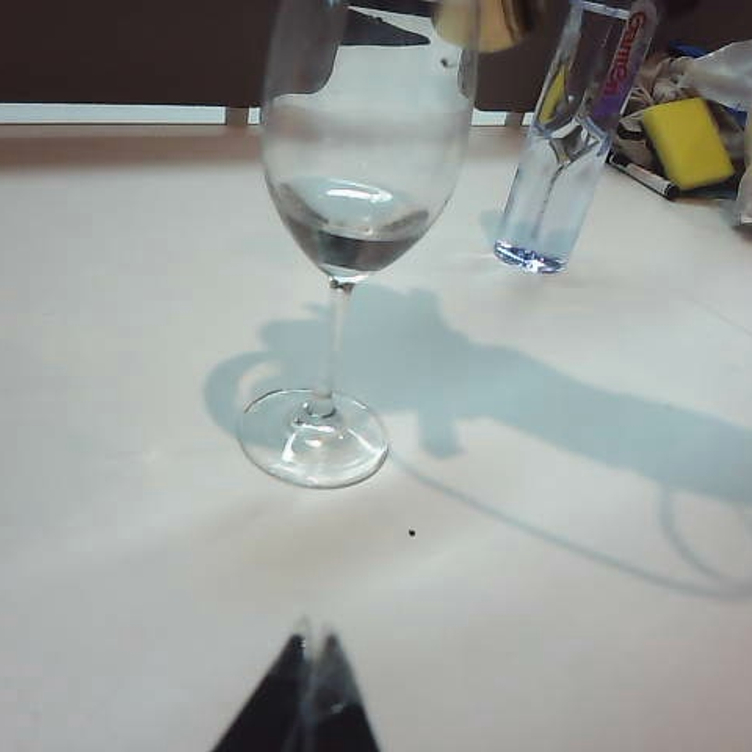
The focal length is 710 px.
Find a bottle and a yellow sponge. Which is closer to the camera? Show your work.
Bottle: pixel (607, 35), depth ≈ 46.6 cm
Yellow sponge: pixel (679, 126), depth ≈ 80.3 cm
Compare the depths: 46.6 < 80.3
Answer: bottle
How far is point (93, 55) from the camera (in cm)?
60.1
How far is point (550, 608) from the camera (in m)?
0.288
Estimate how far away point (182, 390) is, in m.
0.357
